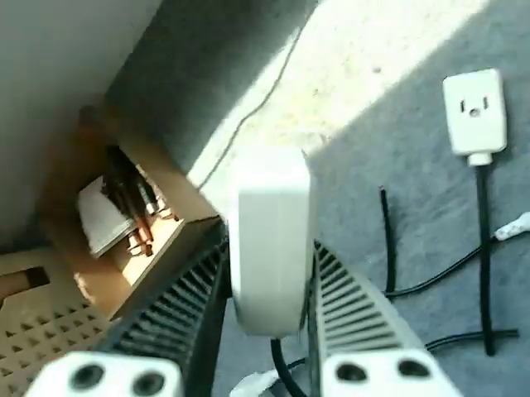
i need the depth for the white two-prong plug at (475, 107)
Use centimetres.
22.1 centimetres.
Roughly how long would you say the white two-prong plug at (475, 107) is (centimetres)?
5.5 centimetres.
